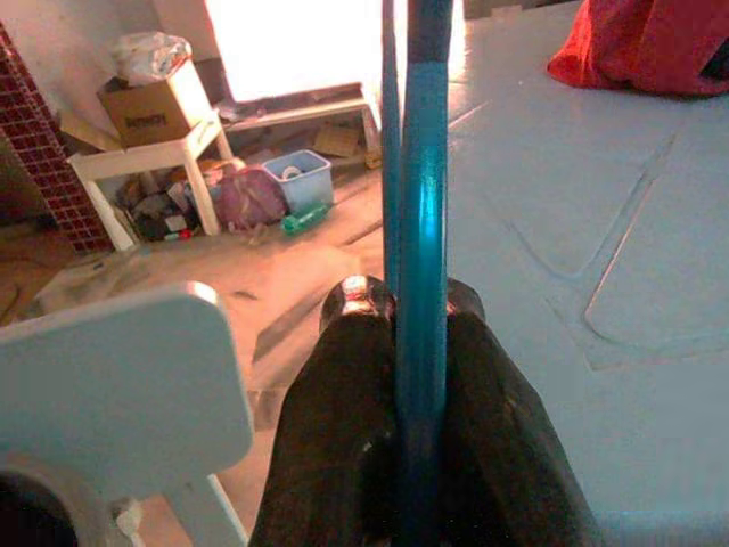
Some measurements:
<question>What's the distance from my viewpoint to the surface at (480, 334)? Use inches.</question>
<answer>About 2.9 in from the camera.</answer>
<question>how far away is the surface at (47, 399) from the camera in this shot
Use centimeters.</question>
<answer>I'd say 34.8 cm.</answer>
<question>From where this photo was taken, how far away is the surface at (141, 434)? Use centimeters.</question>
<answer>Somewhere near 38.5 cm.</answer>
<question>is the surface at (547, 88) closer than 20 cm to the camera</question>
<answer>No</answer>
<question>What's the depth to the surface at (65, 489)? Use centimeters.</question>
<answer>Maybe 28.6 cm.</answer>
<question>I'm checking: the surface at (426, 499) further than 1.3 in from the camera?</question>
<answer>Yes</answer>
